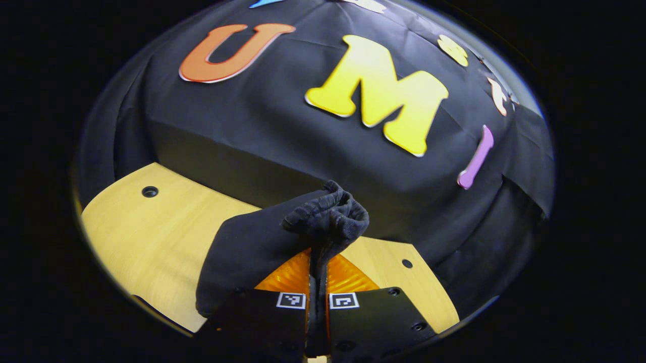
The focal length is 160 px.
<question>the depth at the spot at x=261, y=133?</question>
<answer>33.6 cm</answer>
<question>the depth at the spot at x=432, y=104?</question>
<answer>32.4 cm</answer>
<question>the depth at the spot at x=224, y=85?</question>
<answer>27.5 cm</answer>
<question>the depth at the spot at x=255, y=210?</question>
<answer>44.2 cm</answer>
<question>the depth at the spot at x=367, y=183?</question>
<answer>41.1 cm</answer>
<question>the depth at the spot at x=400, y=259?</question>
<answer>46.6 cm</answer>
